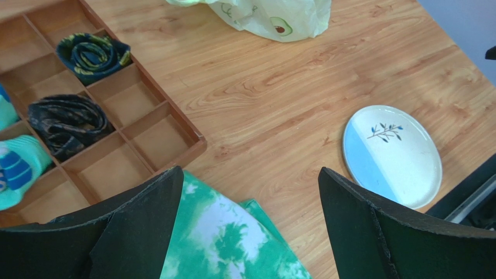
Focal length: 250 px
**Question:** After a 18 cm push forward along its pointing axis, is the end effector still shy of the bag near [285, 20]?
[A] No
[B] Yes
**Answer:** B

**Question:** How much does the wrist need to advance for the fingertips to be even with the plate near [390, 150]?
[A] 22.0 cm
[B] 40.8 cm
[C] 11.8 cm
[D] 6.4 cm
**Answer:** A

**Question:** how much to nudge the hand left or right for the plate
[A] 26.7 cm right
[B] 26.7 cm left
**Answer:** A

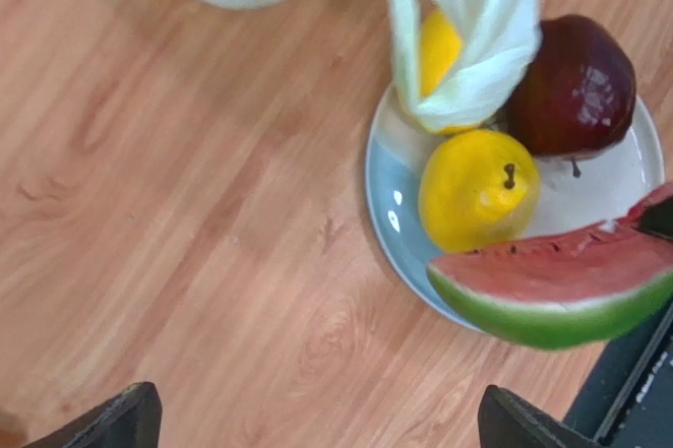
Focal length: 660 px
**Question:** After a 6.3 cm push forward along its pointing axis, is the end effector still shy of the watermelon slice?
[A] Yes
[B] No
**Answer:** A

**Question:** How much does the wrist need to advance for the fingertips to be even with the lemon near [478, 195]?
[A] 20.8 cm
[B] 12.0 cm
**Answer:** A

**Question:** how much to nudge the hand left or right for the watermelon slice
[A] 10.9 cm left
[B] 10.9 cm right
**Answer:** B

